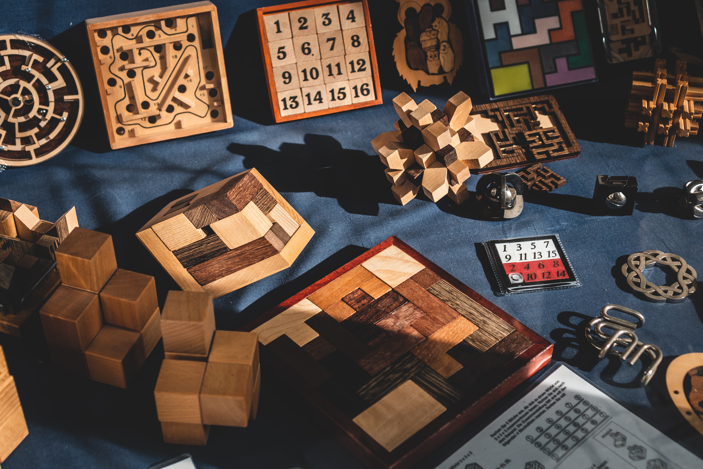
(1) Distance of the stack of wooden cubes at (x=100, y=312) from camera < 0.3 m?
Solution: No
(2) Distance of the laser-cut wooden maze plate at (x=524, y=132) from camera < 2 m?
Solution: Yes
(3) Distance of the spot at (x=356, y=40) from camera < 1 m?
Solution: Yes
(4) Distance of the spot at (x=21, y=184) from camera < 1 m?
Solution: Yes
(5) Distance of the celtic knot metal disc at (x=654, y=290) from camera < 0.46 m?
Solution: No
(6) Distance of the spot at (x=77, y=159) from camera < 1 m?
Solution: Yes
